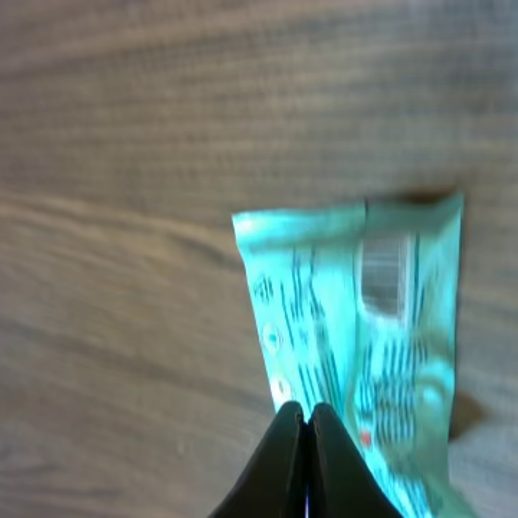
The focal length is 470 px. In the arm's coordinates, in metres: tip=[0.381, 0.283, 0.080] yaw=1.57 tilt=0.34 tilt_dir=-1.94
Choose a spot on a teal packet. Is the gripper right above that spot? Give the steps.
Teal packet: at (353, 265)
Spot straight below the gripper: (375, 292)
Gap right in the picture ≈ -0.008 m
Gap up in the picture ≈ 0.008 m
Picture right, in the arm's axes = (cos(yaw), sin(yaw)) = (cos(1.57), sin(1.57)) = (0.001, 1.000)
Picture up, in the arm's axes = (-sin(yaw), cos(yaw)) = (-1.000, 0.001)
Move = gap right × picture right + gap up × picture up = -0.008 × (0.001, 1.000) + 0.008 × (-1.000, 0.001) = (-0.008, -0.008) m
Goal = tip + move = (0.381, 0.283) + (-0.008, -0.008) = (0.373, 0.275) m
Distance to move = √((-0.008)² + (-0.008)²) = 0.011 m
Lined up (within 0.02 m)? 0.011 < 0.02, so yes
